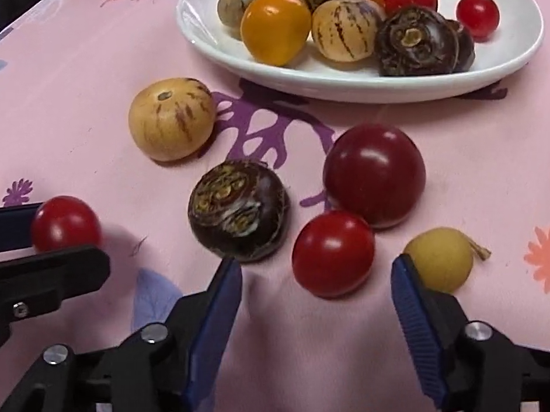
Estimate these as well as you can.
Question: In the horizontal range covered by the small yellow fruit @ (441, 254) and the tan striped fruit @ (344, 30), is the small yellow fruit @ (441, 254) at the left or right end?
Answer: Right

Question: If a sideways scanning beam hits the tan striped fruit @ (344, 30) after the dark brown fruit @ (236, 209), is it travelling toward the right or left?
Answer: Right

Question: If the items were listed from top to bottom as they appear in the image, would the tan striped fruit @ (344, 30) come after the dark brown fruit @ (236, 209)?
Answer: No

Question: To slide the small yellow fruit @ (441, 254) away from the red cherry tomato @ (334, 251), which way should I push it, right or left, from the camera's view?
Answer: Right

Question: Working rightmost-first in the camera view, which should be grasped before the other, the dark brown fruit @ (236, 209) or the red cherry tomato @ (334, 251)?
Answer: The red cherry tomato

